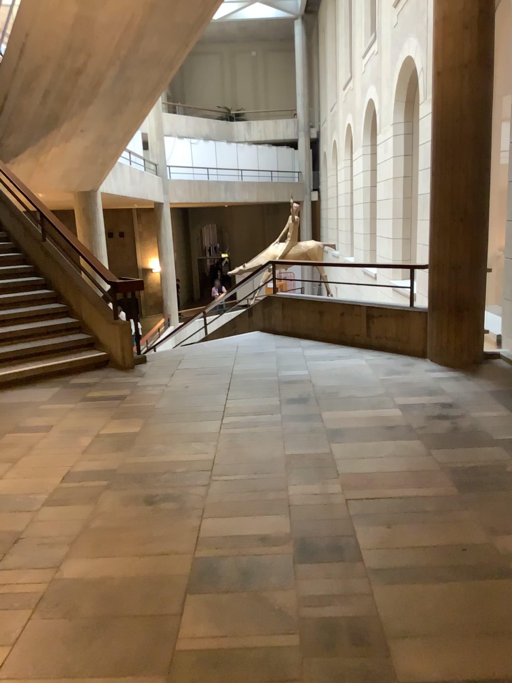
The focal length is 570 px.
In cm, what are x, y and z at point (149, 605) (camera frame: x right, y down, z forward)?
(-42, 108, 225)

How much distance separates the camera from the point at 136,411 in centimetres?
466

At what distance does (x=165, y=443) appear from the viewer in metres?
3.93

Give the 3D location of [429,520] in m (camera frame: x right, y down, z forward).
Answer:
(0.86, 0.91, 2.78)

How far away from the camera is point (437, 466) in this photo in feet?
11.0

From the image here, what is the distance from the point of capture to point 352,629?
207 centimetres

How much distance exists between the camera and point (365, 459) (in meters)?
3.52

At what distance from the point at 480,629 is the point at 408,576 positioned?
37 centimetres

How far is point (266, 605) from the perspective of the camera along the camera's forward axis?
87.6 inches

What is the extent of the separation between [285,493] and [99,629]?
1.27m

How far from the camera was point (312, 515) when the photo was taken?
289 cm

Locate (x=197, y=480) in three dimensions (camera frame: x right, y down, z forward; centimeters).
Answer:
(-34, 86, 333)

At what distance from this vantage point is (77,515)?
2984mm

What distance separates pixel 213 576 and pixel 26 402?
3117mm

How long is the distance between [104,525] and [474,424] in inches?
101

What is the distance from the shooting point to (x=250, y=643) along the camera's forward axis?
203 centimetres
